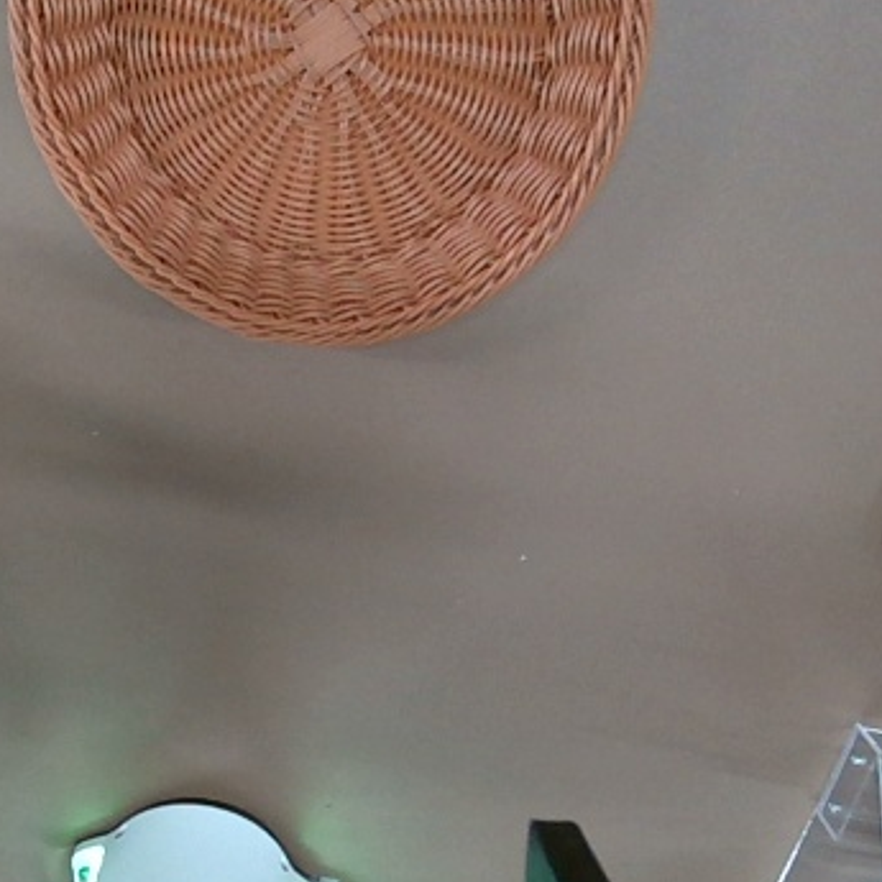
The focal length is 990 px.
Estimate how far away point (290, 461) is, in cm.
60.4
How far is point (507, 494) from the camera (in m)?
0.604
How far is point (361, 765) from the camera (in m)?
0.703
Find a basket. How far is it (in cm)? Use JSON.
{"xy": [323, 108], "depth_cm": 50.1}
